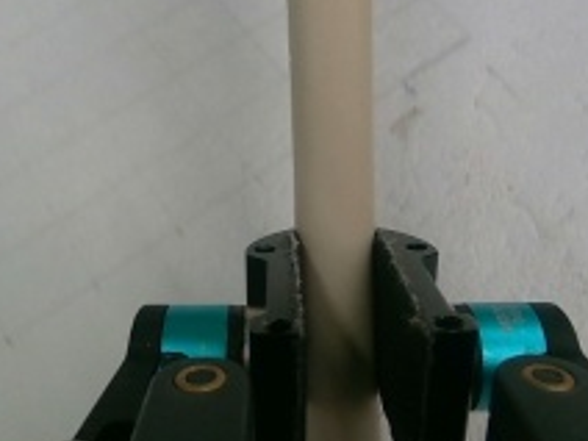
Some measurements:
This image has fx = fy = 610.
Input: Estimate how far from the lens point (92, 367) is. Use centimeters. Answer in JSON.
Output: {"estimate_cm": 13.6}
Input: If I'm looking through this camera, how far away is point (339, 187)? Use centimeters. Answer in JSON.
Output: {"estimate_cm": 9.0}
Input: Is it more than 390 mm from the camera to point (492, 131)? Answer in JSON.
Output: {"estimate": false}
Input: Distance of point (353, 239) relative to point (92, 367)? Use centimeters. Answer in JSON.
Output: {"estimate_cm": 7.8}
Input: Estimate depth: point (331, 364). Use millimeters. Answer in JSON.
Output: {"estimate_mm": 91}
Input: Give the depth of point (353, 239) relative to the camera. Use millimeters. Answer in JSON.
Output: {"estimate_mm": 91}
